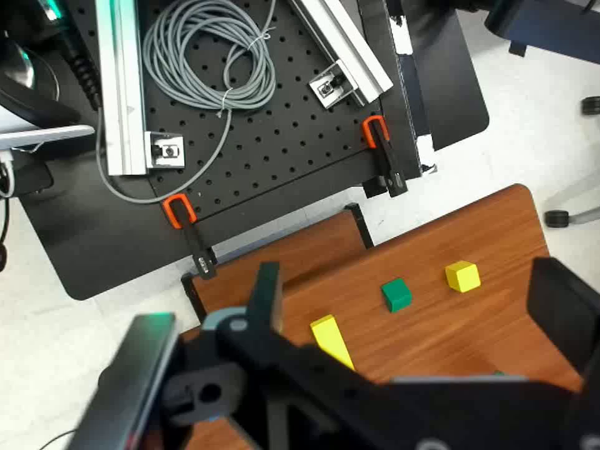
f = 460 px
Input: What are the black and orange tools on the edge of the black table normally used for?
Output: They are clamps, used to hold things firmly in place.
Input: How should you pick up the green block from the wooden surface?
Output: Grip it gently by opposite sides.
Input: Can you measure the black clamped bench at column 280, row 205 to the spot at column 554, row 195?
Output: 127.1 centimeters.
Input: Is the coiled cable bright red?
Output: No, it's grey.
